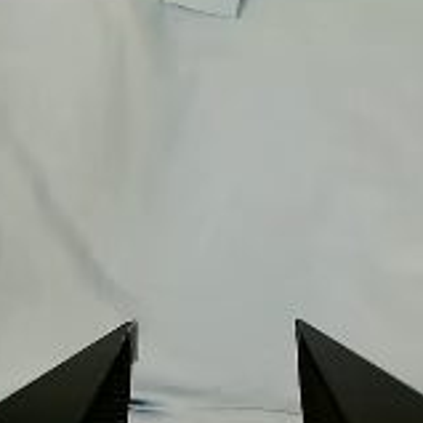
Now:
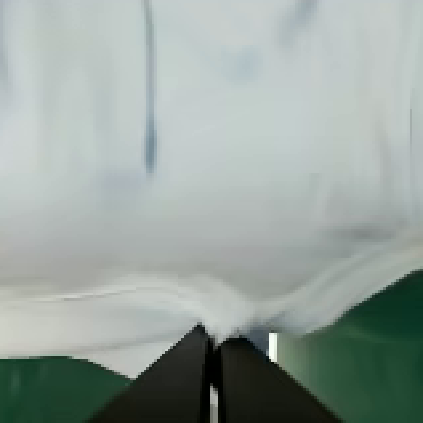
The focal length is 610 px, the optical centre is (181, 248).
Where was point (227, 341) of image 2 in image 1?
on the gripper
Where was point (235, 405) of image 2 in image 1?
on the gripper
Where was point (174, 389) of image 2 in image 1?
on the gripper
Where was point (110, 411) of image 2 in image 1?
on the gripper
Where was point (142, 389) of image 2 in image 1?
on the gripper
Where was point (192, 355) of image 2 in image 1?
on the gripper
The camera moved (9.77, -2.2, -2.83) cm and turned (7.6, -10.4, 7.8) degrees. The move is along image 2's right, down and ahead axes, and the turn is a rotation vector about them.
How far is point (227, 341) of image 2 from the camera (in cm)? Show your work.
Same point in image 1: it moves with the camera, so can't triangulate
Depth by eye ≈ 15.2 cm
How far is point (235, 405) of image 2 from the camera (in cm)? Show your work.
Same point in image 1: it moves with the camera, so can't triangulate
Depth by eye ≈ 12.2 cm
